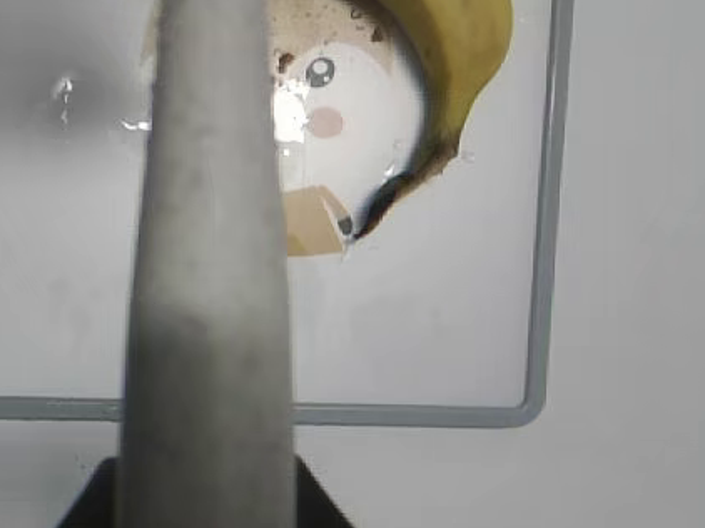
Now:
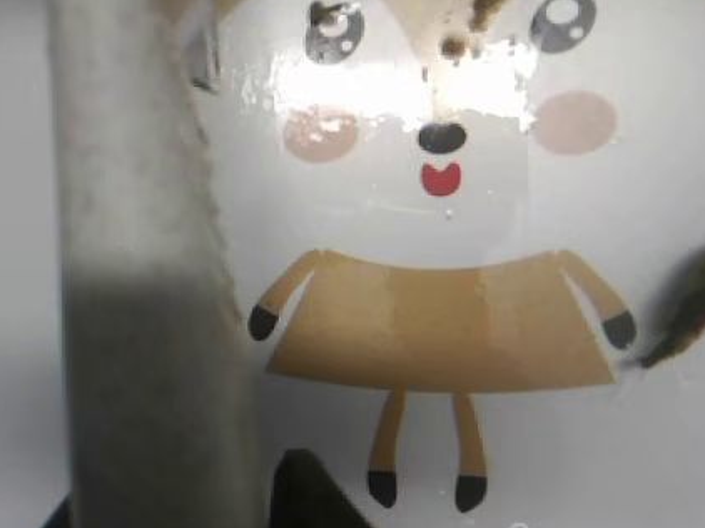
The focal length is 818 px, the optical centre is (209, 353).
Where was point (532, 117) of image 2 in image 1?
[306, 119]
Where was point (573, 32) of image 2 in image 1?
[325, 78]
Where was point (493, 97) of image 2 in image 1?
[289, 107]
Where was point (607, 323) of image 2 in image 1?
[339, 222]
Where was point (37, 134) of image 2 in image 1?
[44, 105]
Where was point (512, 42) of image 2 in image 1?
[297, 80]
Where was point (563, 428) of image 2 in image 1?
[320, 274]
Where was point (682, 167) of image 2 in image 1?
[372, 147]
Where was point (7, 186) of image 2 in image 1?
[24, 133]
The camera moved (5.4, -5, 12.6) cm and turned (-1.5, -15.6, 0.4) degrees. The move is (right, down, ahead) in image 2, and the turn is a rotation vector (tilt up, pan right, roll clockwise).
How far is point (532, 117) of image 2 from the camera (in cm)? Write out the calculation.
Match in image 1: (306, 119)
Lens distortion: small
With the camera's turn undone = (306, 119) rotated by (1.5, 15.6, -0.4) degrees = (545, 76)
Shift in y = 76 - 117 = -41 px
Pixels from centre = 76 - 353 = -277 px
Depth = (focal length * move down - pixels from centre * move ahead) / shift = (818 * (-5) - (-277) * 12.6) / (-41) = (-4090 - (-3490.2)) / (-41) = -599.8 / (-41) = 14.6 cm
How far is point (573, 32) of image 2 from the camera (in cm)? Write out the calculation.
Match in image 1: (325, 78)
Lens distortion: small
With the camera's turn undone = (325, 78) rotated by (1.5, 15.6, -0.4) degrees = (568, 29)
Shift in x = 568 - 573 = -5 px, too small to triangulate
Depth: about 13.9 cm
